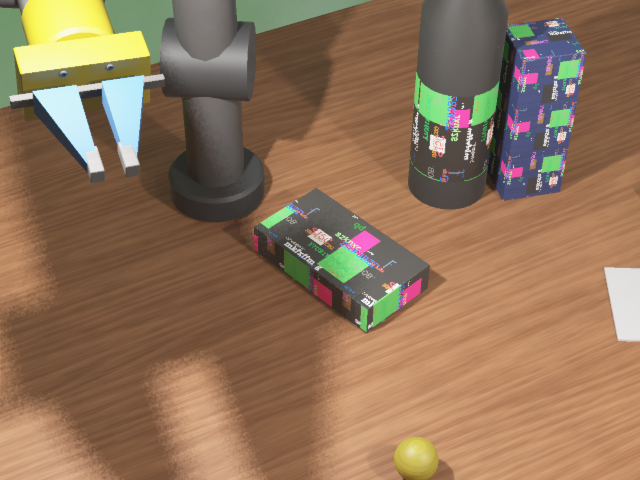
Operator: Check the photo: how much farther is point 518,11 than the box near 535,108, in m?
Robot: 0.37 meters
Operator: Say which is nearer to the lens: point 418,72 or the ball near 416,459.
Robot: The ball near 416,459
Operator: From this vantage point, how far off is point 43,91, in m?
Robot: 0.88 meters
